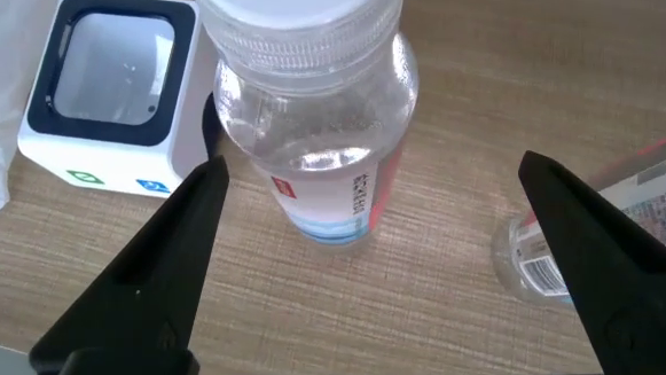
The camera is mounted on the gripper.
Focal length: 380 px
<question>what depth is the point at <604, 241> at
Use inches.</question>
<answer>~3.2 inches.</answer>
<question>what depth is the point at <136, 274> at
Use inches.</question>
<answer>~3.2 inches.</answer>
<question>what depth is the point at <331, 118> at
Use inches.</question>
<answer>~3.5 inches.</answer>
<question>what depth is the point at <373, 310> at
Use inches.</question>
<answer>~9.3 inches.</answer>
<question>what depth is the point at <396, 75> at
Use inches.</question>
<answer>~3.6 inches.</answer>
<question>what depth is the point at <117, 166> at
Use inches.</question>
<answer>~8.7 inches.</answer>
